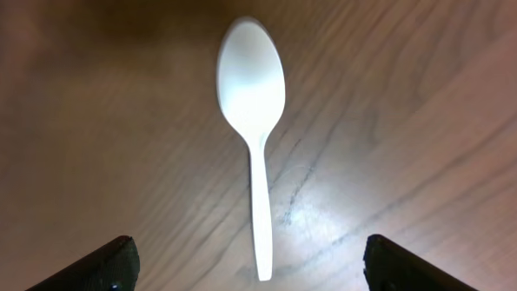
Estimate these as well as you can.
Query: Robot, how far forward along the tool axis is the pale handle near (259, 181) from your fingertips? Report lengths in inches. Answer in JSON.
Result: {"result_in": 3.3}
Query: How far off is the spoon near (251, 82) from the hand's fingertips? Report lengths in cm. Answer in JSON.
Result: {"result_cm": 9.8}
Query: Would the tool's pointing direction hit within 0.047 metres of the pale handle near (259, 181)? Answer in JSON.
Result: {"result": true}
